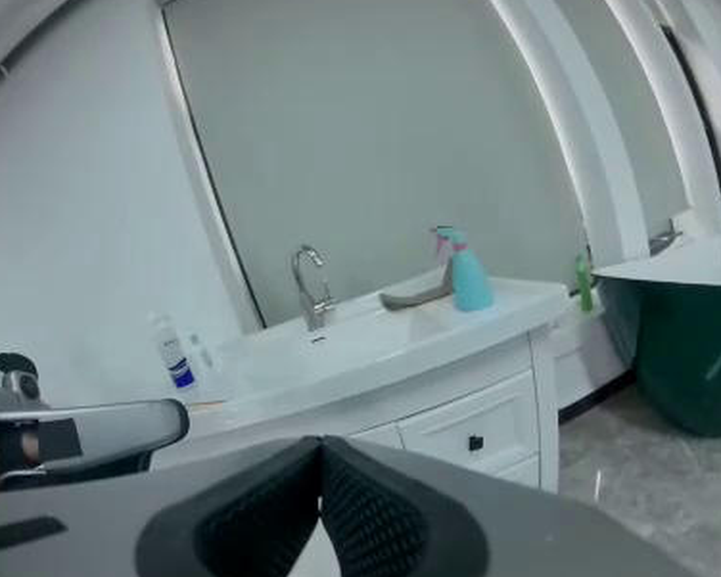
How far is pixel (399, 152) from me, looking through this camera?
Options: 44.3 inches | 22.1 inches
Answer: 44.3 inches
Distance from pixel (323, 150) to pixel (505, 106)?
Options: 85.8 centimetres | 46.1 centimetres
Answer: 85.8 centimetres
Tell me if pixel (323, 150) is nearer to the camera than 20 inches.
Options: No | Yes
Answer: No
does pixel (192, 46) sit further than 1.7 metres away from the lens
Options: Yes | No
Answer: No
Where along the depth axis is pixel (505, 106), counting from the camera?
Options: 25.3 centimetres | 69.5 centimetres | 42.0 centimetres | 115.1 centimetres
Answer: 115.1 centimetres
